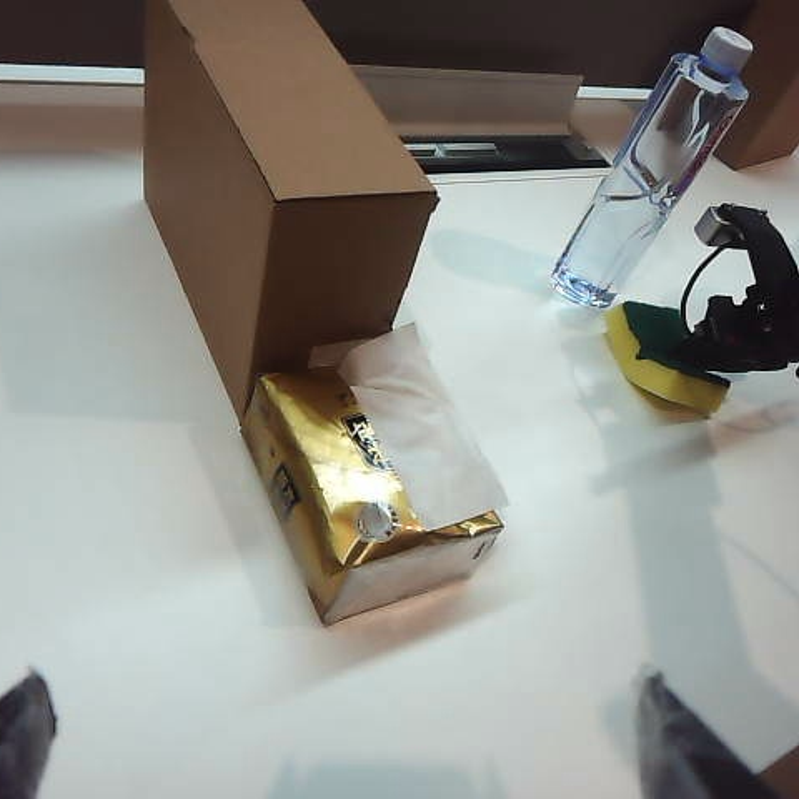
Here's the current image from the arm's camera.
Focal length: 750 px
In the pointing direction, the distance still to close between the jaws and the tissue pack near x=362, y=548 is 23.1 cm.
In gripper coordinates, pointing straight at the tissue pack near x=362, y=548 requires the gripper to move down.
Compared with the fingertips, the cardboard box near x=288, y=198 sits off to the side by 5.3 cm to the left.
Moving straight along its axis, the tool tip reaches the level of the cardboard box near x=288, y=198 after 29.1 cm.
